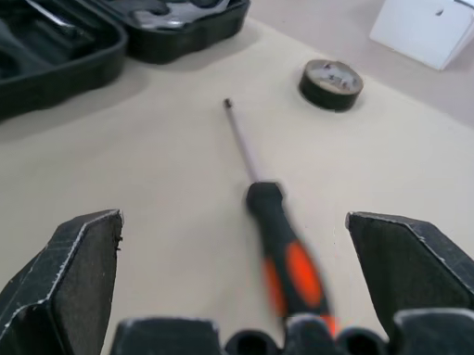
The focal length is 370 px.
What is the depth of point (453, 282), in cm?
6.2
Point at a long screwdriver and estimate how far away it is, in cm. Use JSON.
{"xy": [293, 278], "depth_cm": 16.3}
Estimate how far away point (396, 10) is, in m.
0.382
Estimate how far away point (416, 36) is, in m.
0.381
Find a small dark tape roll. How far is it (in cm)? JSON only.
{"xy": [330, 85], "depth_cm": 29.6}
